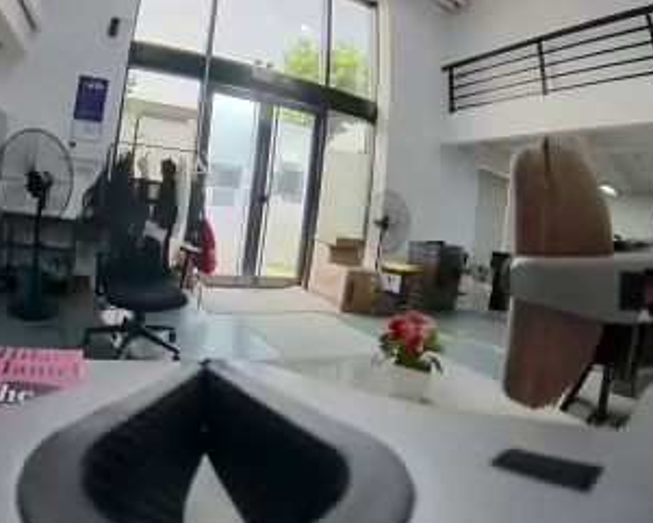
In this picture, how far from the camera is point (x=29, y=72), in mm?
1825 mm

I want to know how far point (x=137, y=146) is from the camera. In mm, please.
2684 mm

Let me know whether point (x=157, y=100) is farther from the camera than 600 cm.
No

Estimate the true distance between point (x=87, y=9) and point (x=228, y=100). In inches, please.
75.3 in

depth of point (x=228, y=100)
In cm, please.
345.5 cm

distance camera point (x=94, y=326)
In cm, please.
177.7 cm

